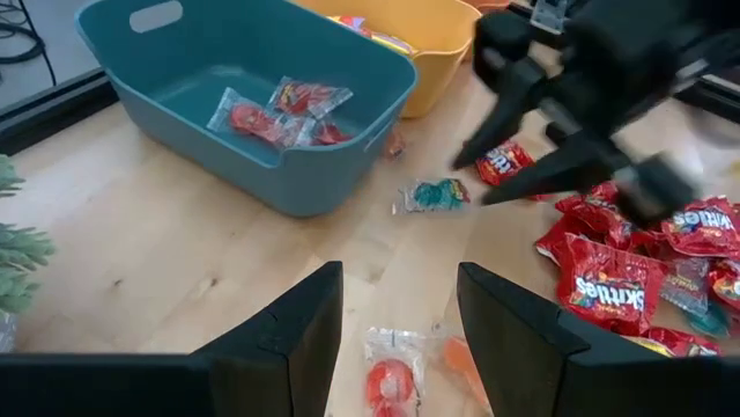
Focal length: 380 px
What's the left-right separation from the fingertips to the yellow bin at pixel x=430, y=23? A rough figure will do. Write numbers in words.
Right two inches
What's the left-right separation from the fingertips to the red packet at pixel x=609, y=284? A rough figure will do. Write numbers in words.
Right six inches
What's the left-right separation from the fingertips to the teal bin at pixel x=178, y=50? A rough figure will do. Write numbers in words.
Left seven inches
